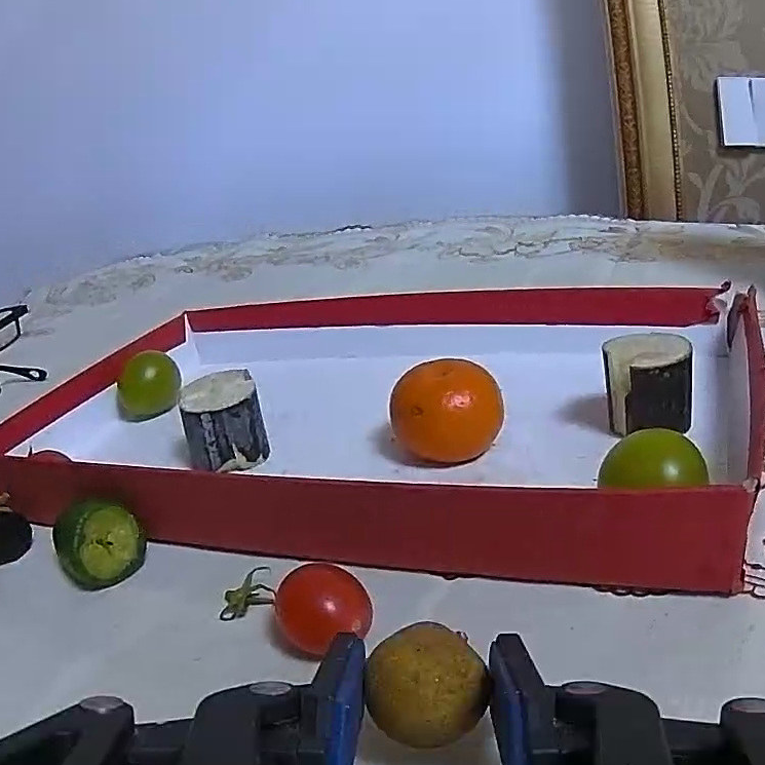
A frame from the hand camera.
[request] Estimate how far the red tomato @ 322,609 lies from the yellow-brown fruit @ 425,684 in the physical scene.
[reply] 8.2 cm
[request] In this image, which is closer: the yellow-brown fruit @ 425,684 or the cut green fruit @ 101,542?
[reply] the yellow-brown fruit
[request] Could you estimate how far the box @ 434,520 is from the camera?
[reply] 22.0 cm
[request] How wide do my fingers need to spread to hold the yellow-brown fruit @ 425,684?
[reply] 2.1 cm
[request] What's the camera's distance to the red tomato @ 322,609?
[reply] 20.1 cm
